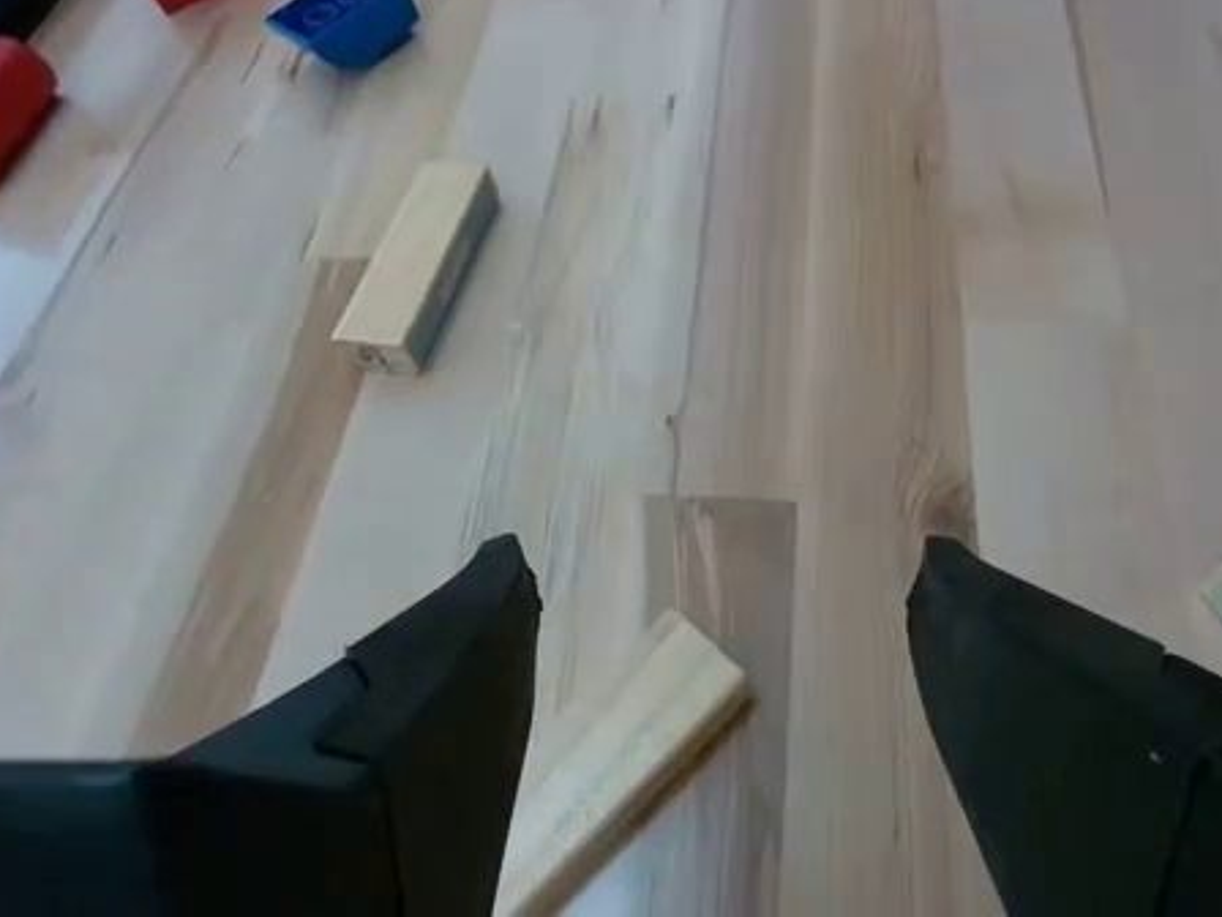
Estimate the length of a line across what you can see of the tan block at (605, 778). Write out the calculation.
Actual size: about 2.1 cm
Endpoints: (571, 751), (647, 812)
Size in pixels = sqrt((647 - 571)^2 + (812 - 751)^2) = 97 px
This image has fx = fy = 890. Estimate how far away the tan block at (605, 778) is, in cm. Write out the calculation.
Depth = focal length * actual size / size in pixels = 890 * 2.1 / 97 = 19.3 cm
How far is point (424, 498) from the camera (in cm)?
24.1
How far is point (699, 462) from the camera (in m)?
0.235
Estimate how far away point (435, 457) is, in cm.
24.8
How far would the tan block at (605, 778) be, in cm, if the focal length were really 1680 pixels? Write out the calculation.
Depth = focal length * actual size / size in pixels = 1680 * 2.1 / 97 = 36.4 cm
